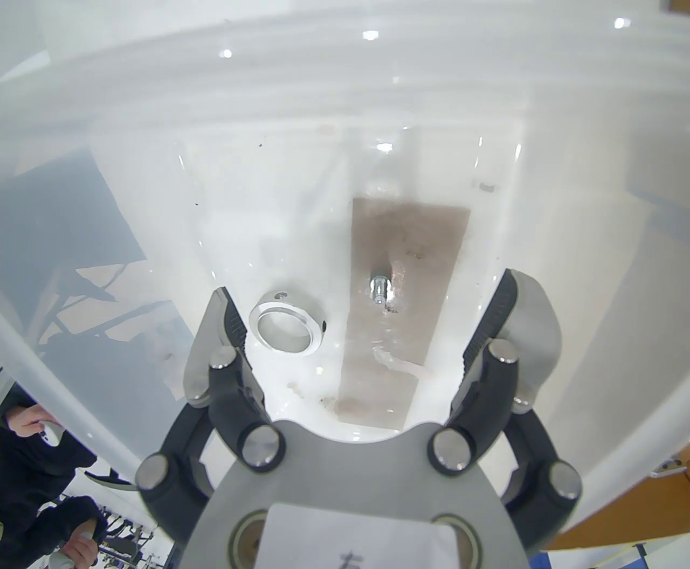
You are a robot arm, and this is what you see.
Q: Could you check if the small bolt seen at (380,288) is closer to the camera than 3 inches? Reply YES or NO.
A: NO.
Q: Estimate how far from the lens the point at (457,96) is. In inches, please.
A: 4.2 inches.
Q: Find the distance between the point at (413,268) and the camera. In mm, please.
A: 152 millimetres.
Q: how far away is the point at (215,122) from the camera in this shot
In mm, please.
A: 118 millimetres.
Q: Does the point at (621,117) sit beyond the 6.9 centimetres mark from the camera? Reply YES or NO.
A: YES.
